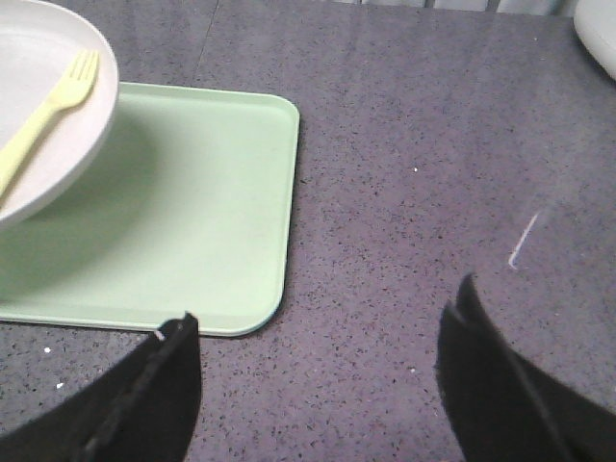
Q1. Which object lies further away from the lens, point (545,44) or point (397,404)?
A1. point (545,44)

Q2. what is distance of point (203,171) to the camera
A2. 41 cm

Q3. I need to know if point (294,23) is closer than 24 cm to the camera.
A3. no

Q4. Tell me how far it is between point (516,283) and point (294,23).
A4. 42 cm

